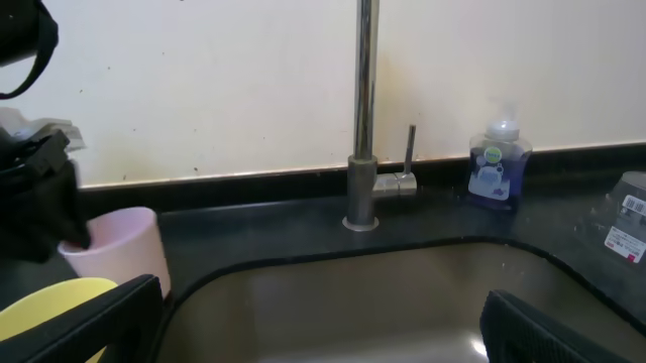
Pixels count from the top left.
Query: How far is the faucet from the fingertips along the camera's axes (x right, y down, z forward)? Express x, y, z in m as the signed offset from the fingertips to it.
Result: (0.060, -0.033, 0.309)
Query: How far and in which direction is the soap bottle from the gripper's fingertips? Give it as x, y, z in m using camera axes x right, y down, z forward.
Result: (0.247, -0.081, 0.355)
